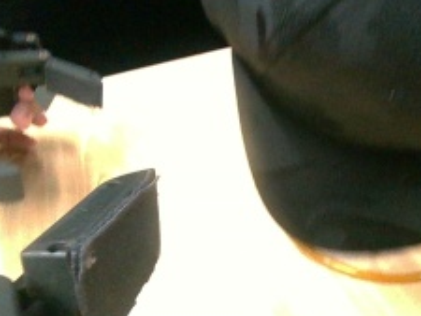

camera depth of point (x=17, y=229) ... 309 millimeters
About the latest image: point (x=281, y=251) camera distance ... 261 millimeters
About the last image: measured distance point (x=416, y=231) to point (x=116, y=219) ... 213 millimeters
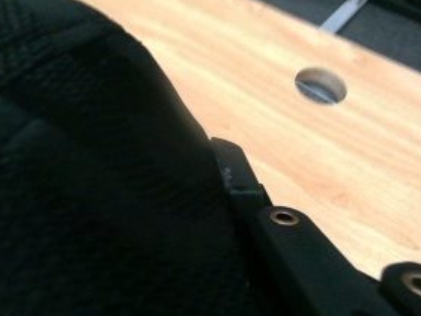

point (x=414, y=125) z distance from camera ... 317 millimeters
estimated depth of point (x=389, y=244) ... 249 millimeters
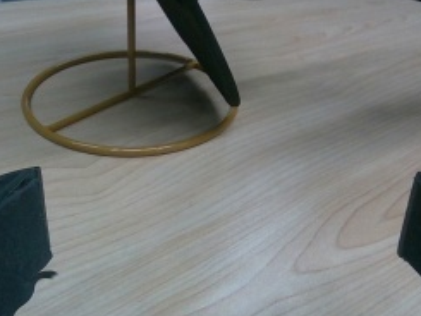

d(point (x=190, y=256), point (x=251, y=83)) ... 194 millimeters
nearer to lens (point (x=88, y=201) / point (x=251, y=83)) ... point (x=88, y=201)
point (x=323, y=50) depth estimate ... 402 millimeters
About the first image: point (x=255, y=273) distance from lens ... 251 millimeters
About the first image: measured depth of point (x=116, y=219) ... 77 millimeters
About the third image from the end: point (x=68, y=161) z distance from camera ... 359 millimeters
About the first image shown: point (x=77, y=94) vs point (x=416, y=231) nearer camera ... point (x=416, y=231)
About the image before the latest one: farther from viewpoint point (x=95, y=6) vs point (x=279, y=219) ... point (x=95, y=6)
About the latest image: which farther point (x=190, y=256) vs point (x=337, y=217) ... point (x=337, y=217)
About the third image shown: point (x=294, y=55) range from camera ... 384 millimeters
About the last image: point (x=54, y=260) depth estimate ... 161 millimeters
